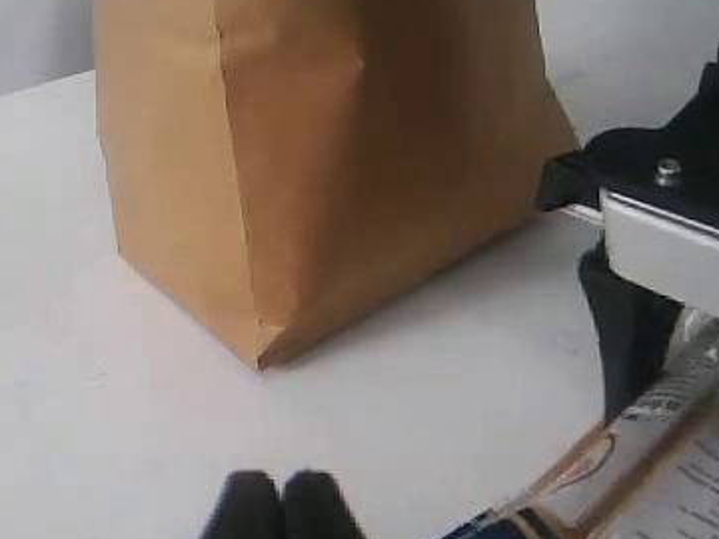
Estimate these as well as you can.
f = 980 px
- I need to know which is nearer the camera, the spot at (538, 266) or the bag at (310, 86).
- The bag at (310, 86)
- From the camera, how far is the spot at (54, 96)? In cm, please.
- 70.6 cm
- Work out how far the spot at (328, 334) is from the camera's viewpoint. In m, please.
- 0.432 m
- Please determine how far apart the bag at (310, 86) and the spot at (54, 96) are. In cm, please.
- 41.4 cm
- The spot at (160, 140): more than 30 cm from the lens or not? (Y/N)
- Y
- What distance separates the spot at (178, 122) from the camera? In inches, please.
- 15.3 in
